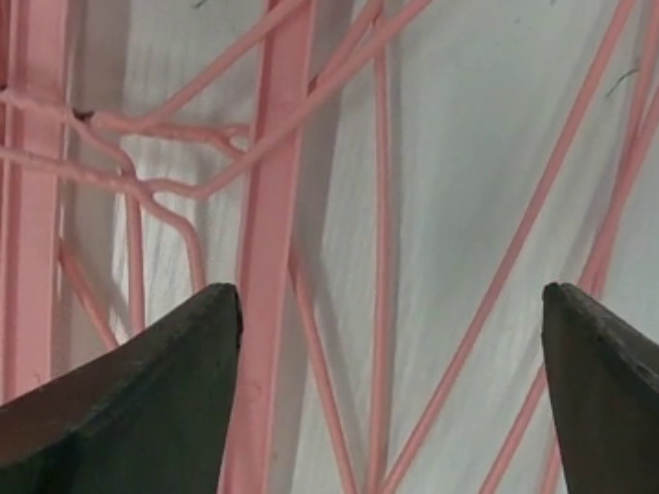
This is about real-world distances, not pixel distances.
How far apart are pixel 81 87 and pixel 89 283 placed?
0.065m

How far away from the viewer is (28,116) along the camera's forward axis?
242 mm

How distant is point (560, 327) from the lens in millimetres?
135

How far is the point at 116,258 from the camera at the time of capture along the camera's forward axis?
0.883 feet

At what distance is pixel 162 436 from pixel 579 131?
0.189 m

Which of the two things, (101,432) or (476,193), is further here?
(476,193)

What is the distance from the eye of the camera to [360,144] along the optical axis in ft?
0.845

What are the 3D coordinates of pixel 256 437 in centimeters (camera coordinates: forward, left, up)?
(27.3, 2.4, -6.4)

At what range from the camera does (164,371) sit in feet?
0.341

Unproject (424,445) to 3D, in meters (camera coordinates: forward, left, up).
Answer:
(0.269, -0.033, -0.066)

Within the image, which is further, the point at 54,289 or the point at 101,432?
the point at 54,289

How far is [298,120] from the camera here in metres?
0.247

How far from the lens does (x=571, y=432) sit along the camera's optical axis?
0.405 feet

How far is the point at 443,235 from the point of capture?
259 mm

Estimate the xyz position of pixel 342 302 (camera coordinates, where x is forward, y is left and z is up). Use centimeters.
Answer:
(26.5, -0.5, -1.8)

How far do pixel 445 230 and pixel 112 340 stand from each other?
0.381ft

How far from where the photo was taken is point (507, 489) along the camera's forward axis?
0.269 metres

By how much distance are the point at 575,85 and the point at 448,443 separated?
12.6cm

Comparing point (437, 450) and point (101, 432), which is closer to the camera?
point (101, 432)

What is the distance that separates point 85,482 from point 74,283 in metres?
0.200

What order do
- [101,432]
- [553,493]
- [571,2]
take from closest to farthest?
[101,432]
[571,2]
[553,493]

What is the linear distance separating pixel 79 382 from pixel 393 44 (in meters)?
0.181

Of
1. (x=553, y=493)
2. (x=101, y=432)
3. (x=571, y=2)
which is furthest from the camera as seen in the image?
(x=553, y=493)
